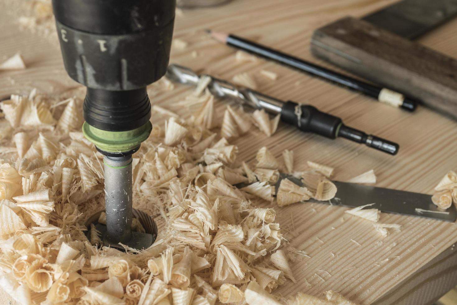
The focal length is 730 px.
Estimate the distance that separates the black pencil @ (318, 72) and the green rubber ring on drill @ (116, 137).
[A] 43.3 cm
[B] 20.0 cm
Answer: B
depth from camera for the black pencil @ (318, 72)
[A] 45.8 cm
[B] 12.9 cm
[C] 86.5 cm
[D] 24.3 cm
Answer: A
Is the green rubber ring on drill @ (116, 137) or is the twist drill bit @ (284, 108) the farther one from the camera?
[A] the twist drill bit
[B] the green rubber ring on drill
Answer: A
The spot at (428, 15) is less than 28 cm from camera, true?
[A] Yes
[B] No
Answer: B
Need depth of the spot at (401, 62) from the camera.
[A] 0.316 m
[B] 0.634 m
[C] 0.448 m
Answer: C
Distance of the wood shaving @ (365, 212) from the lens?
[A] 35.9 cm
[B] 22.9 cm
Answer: A
